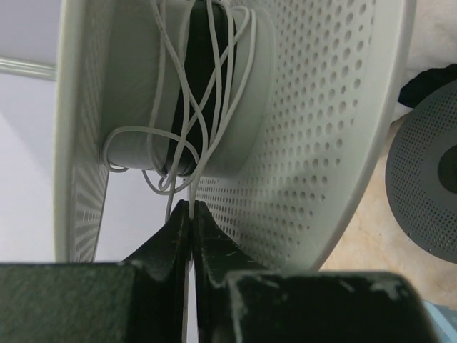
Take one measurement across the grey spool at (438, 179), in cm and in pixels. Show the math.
Actual span ≈ 19.1 cm
Edge pixels: (438, 89), (438, 256)
Span in pixels = 256 - 89 = 167 px
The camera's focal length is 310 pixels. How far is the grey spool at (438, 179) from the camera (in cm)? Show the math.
Depth = focal length × actual span / span in pixels = 310 × 19.1 / 167 = 35.5 cm
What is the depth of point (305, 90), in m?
0.112
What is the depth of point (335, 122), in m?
0.095
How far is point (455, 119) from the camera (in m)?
0.334
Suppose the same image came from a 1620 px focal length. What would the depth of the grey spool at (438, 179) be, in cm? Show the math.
Depth = focal length × actual span / span in pixels = 1620 × 19.1 / 167 = 185.3 cm
